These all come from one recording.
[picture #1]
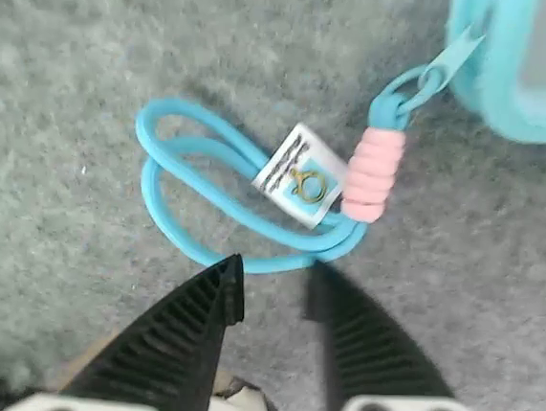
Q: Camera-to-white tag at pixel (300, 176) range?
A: 160mm
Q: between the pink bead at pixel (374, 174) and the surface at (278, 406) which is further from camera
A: The surface at (278, 406)
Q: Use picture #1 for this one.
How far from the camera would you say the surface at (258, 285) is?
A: 181mm
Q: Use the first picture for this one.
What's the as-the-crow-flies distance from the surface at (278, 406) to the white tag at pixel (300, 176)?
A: 117mm
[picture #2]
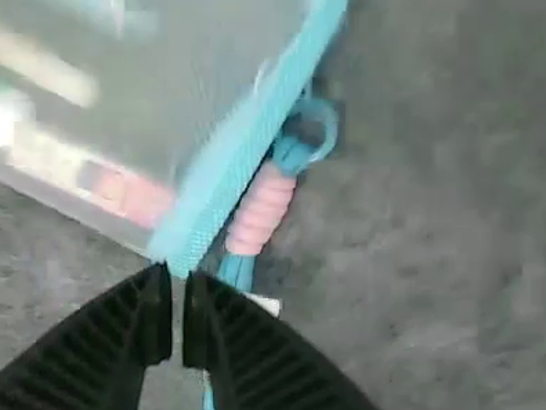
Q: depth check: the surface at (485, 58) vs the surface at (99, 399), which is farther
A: The surface at (485, 58)
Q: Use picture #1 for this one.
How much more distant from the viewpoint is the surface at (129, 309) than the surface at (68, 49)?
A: 48mm
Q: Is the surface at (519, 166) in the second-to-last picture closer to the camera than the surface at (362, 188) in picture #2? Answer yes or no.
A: Yes
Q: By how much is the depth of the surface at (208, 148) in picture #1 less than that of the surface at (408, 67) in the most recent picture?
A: 72mm
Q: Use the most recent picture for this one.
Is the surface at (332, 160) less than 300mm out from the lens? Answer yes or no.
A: Yes
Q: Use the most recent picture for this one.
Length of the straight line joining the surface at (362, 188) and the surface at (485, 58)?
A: 63mm
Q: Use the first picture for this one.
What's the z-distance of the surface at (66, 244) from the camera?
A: 179mm
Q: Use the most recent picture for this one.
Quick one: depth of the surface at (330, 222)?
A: 231mm
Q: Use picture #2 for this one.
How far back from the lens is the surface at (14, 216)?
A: 214mm
